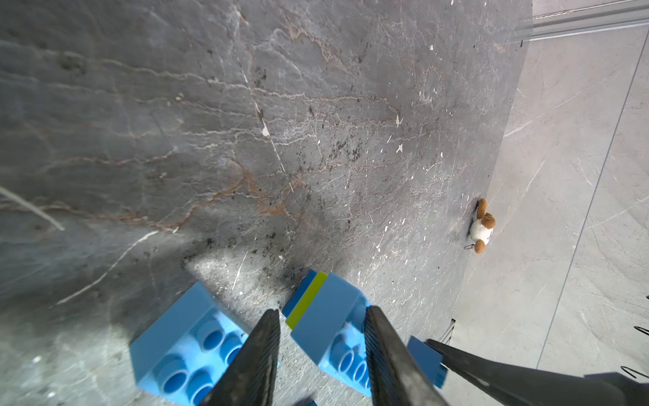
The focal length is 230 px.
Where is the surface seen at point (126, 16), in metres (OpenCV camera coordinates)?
(-0.060, -0.053, 0.067)

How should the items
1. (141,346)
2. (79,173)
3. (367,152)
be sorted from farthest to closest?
(367,152)
(141,346)
(79,173)

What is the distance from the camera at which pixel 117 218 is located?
0.079 m

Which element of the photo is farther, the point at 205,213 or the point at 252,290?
the point at 252,290

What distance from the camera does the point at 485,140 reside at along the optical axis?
436 mm

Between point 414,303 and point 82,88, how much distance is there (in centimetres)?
39.1

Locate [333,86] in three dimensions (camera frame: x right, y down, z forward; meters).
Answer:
(0.005, -0.064, 0.133)

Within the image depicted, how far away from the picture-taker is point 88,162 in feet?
0.231

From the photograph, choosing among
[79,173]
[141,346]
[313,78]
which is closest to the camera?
[79,173]

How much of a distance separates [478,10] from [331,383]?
404 mm

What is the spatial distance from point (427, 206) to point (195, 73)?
281 millimetres

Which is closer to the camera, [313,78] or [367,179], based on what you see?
[313,78]

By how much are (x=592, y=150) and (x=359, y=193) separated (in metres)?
0.647

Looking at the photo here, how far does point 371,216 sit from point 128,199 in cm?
16.3

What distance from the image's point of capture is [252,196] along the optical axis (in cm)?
11.4

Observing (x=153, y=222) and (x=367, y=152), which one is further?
(x=367, y=152)

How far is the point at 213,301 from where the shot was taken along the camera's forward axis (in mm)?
99

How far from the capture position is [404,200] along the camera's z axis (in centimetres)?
24.0

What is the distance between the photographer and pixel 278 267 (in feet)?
0.454

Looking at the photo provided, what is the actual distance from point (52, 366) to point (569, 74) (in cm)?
84.8

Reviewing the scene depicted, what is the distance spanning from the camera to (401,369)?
69 mm

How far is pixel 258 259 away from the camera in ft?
0.414

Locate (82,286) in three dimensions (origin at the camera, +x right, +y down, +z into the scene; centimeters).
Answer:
(-8.0, 2.6, 7.8)
